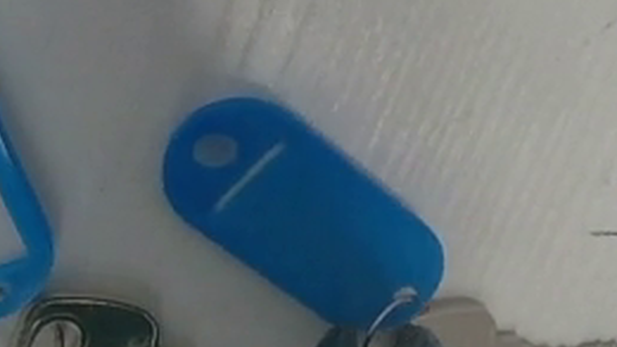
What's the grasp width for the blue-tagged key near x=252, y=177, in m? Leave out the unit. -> 0.022
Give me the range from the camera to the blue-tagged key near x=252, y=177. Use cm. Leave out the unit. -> 13.4
